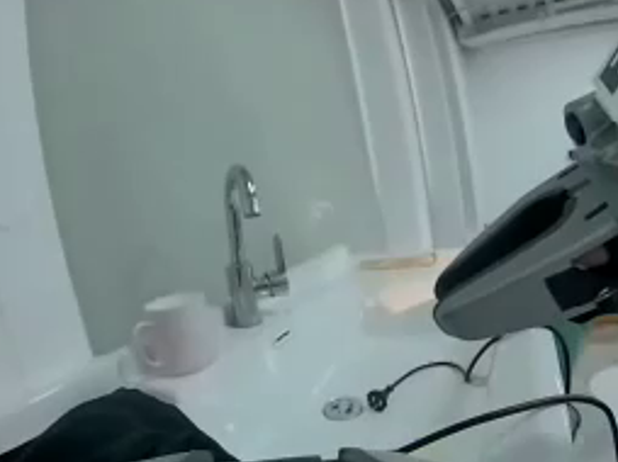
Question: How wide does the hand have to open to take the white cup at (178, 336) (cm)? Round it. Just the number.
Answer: 12

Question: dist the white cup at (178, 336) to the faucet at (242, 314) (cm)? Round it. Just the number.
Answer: 17

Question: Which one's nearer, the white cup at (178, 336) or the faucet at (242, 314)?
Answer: white cup

